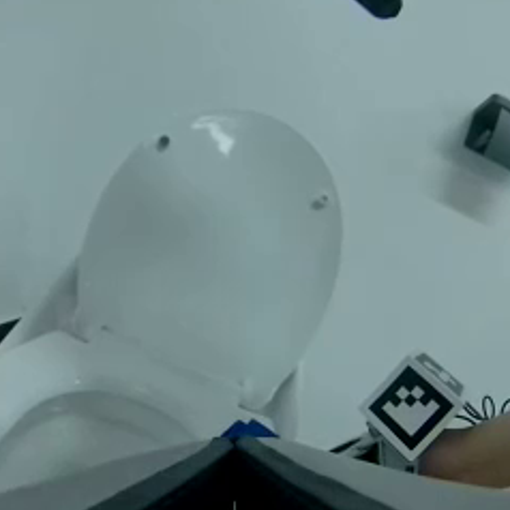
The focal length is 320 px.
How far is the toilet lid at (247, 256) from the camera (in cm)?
47.1
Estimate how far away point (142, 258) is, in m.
0.48
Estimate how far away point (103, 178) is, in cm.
86.0
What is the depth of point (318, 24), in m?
0.63
